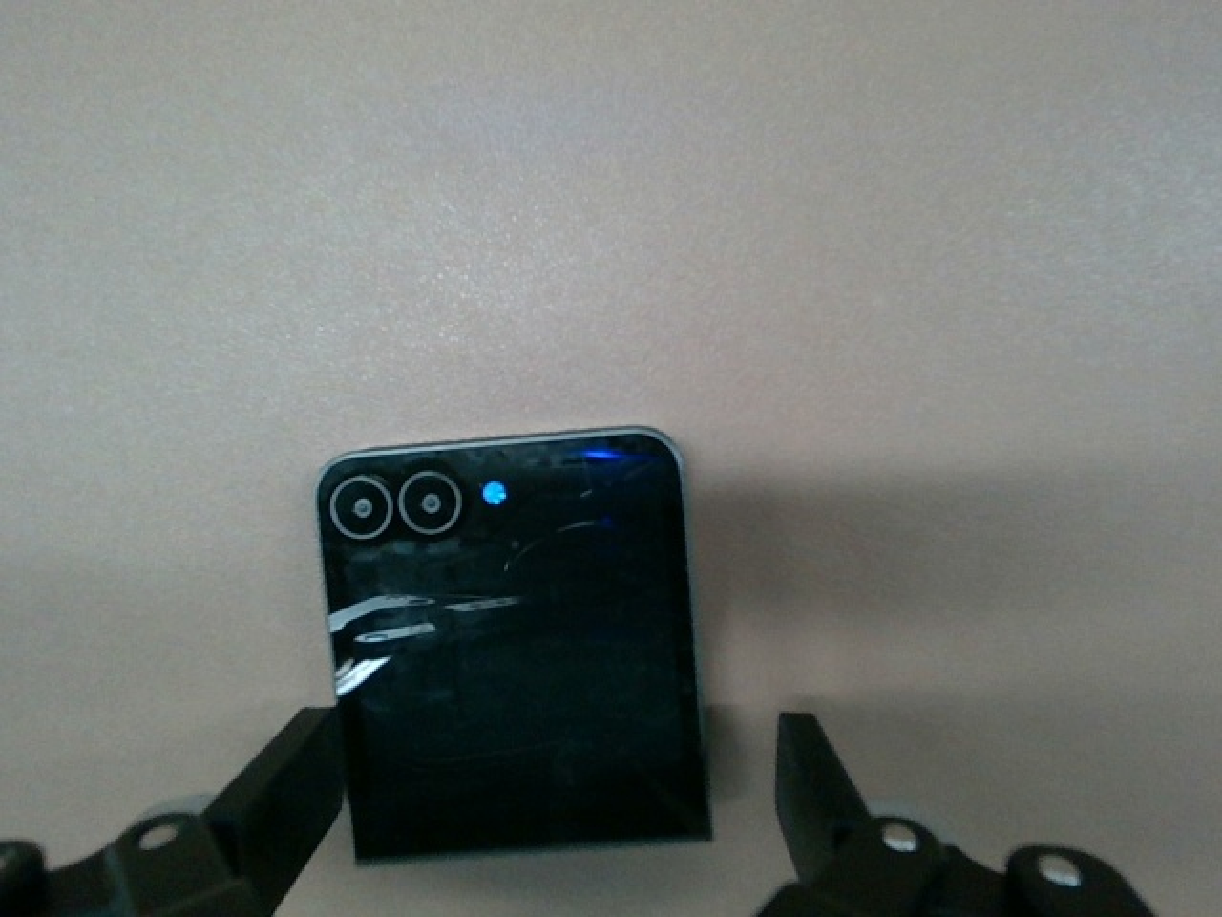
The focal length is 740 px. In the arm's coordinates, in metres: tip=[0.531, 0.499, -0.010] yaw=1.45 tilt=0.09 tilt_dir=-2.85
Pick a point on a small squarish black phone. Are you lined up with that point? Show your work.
Small squarish black phone: pixel (510, 640)
Where the gripper would land: (567, 730)
Error right in the image ≈ -0.009 m
Error up in the image ≈ 0.025 m
Image right, in the arm's axes = (cos(yaw), sin(yaw)) = (cos(1.45), sin(1.45)) = (0.121, 0.993)
Image up, in the arm's axes = (-sin(yaw), cos(yaw)) = (-0.993, 0.121)
Move = error right × image right + error up × image up = -0.009 × (0.121, 0.993) + 0.025 × (-0.993, 0.121) = (-0.026, -0.006) m
New position = tip + move = (0.531, 0.499) + (-0.026, -0.006) = (0.505, 0.493) m
Length of the move = √((-0.026)² + (-0.006)²) = 0.027 m
Lined up (within 0.02 m)? 0.027 ≥ 0.02, so no
